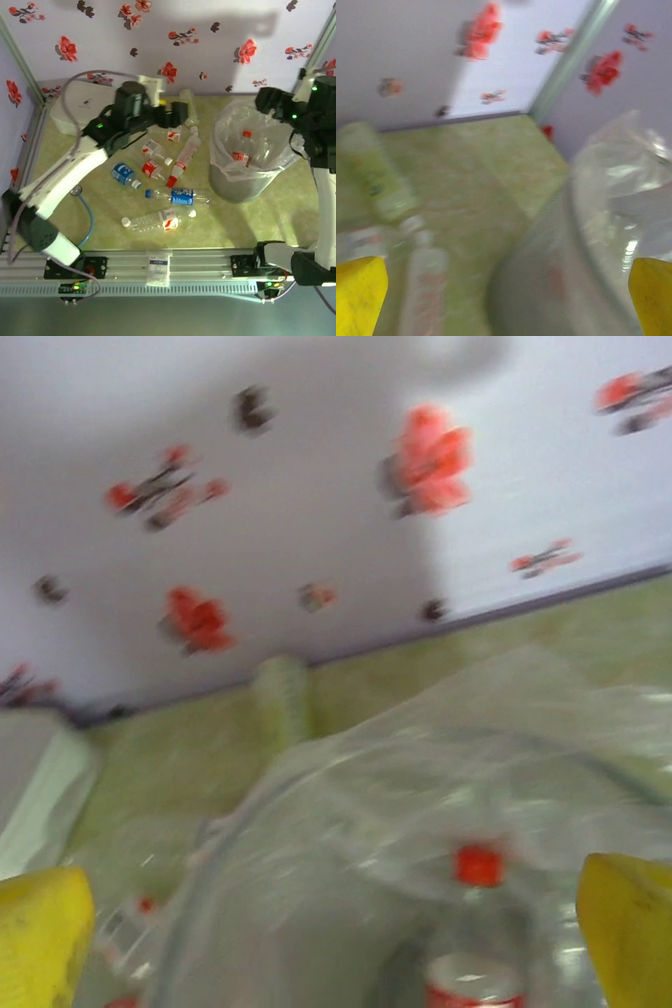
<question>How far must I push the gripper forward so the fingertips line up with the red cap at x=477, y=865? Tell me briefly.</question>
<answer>19.4 cm more.</answer>
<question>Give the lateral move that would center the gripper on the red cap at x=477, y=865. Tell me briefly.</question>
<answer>Looks like 9.7 cm to the right.</answer>
